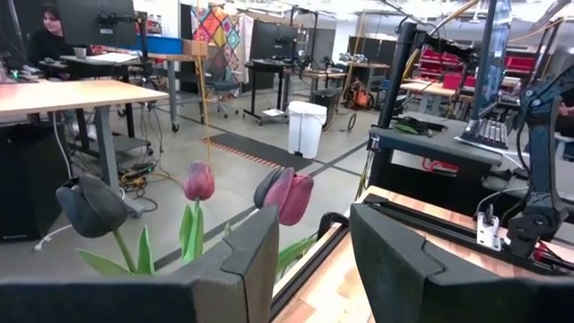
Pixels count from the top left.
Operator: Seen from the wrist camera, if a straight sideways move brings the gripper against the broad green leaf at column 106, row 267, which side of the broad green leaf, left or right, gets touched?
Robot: Right.
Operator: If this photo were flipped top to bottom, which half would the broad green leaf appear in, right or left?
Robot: Left.
